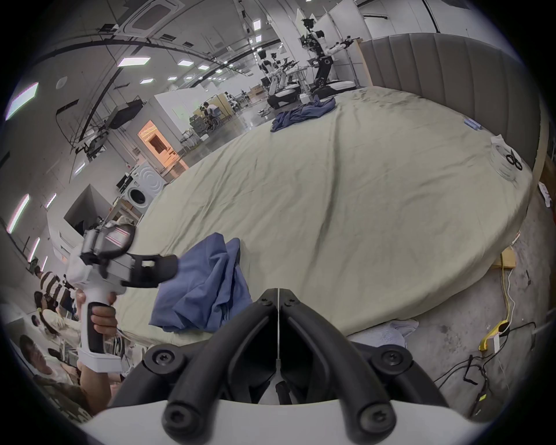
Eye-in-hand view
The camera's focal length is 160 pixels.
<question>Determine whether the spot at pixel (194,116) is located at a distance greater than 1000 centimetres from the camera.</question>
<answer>no</answer>
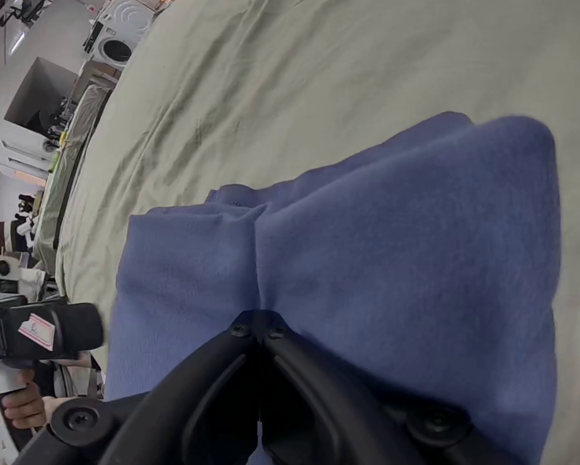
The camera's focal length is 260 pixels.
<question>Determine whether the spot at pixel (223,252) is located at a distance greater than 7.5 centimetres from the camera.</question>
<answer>yes</answer>
